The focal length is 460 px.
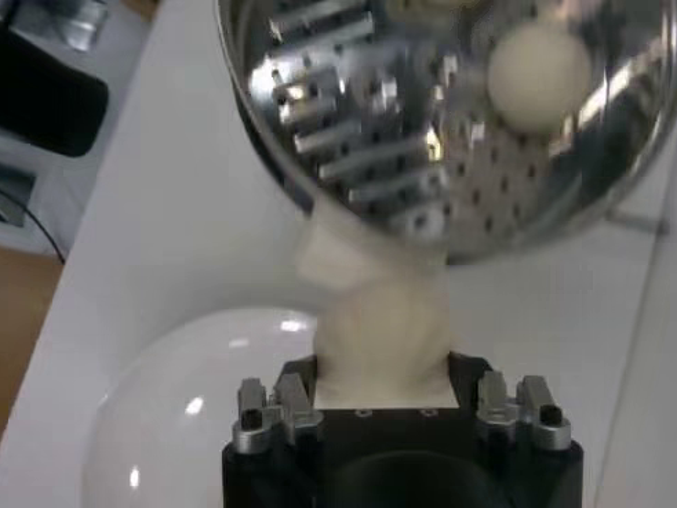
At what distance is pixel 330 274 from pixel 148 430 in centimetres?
28.2

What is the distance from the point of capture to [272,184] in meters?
0.470

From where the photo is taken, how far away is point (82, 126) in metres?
0.921

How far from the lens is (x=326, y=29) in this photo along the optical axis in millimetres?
332

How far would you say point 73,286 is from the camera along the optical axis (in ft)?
1.475

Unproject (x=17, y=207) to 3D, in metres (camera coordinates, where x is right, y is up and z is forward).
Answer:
(-0.634, 0.091, 0.932)

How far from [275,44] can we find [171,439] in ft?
1.181

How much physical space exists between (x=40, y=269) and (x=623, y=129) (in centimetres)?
124.1

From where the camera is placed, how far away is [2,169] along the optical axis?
942 mm

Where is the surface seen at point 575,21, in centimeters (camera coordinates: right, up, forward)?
(17.7, 17.3, 33.0)

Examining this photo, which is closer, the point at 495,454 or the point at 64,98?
the point at 495,454

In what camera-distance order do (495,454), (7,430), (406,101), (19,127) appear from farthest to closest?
1. (19,127)
2. (7,430)
3. (406,101)
4. (495,454)

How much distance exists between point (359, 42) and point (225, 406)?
34.3 cm

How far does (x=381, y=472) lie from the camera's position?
0.419 ft

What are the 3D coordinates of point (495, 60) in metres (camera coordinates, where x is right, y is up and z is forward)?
(0.112, 0.137, 0.317)

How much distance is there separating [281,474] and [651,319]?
19.14 inches

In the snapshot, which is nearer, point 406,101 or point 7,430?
point 406,101

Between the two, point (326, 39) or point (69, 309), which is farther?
point (69, 309)

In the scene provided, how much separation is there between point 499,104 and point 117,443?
17.24 inches

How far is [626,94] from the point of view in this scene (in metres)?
0.297

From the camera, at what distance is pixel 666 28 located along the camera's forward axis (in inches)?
11.26

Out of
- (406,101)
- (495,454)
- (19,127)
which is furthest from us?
(19,127)

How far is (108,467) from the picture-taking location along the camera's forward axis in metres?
0.424
